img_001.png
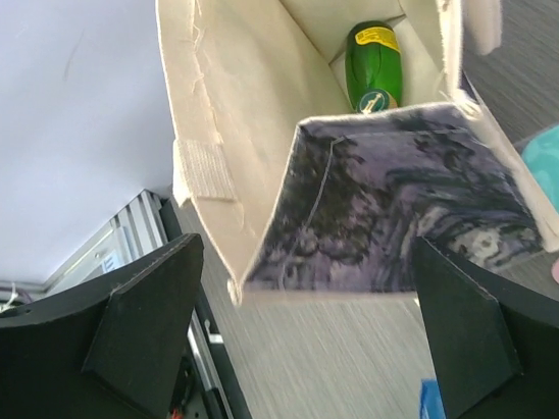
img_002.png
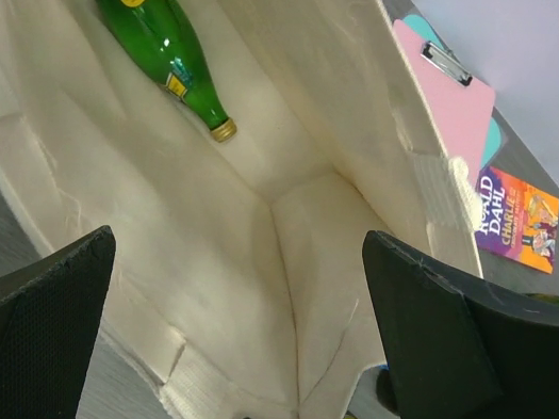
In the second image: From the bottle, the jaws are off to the right as seen in the photo.
